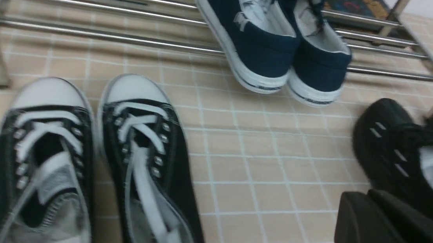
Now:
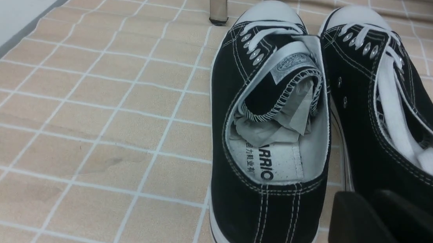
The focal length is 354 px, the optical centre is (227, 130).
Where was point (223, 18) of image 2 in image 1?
[5, 81]
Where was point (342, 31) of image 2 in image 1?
[116, 111]
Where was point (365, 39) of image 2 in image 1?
[128, 134]
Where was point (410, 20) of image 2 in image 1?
[192, 65]
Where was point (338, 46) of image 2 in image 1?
[112, 129]
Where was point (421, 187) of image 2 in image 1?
out of view
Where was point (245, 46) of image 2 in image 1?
[17, 146]
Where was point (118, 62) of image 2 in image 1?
out of view
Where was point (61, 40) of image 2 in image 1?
out of view
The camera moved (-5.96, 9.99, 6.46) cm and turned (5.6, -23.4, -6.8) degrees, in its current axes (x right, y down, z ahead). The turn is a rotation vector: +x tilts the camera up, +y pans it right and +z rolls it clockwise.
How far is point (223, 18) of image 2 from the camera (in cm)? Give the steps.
Same point in image 1: (5, 81)
Lens distortion: small
Without the rotation = (5, 81) rotated by (-5.6, 23.4, 6.8) degrees = (178, 106)
Parallax in y = 106 − 18 = 88 px
Pixels from centre = 106 − 130 = -24 px
Depth = (focal length × move down − pixels from centre × move ahead) / parallax = (354 × 9.99 − (-24) × 6.46) / 88 = (3536.46 − (-155.04)) / 88 = 3691.5 / 88 = 41.9 cm
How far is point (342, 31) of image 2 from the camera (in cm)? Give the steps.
Same point in image 1: (116, 111)
Lens distortion: small
Without the rotation = (116, 111) rotated by (-5.6, 23.4, 6.8) degrees = (265, 142)
Parallax in y = 142 − 31 = 111 px
Pixels from centre = 142 − 130 = 12 px
Depth = (focal length × move down − pixels from centre × move ahead) / parallax = (354 × 9.99 − 12 × 6.46) / 111 = (3536.46 − 77.52) / 111 = 3458.94 / 111 = 31.2 cm
